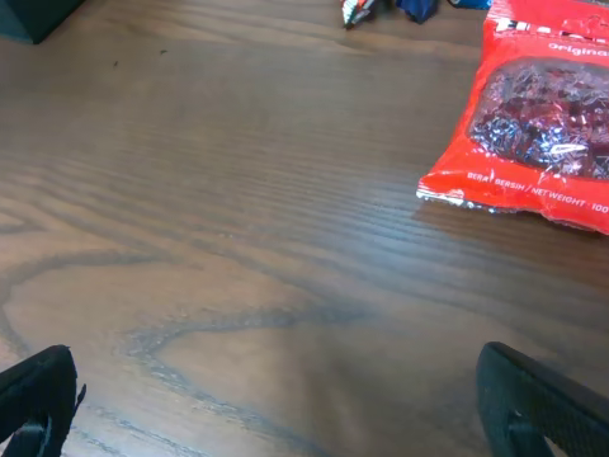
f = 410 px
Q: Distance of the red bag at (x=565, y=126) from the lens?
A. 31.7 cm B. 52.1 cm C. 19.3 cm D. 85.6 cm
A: C
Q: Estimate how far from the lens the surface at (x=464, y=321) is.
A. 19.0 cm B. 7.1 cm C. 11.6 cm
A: A
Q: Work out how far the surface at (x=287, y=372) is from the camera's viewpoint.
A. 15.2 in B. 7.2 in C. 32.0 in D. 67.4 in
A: B
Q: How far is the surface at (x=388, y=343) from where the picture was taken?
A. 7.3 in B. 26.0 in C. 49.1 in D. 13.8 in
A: A
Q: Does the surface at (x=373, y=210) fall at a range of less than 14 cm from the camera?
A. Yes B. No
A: B
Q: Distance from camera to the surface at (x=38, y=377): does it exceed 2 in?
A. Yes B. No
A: A
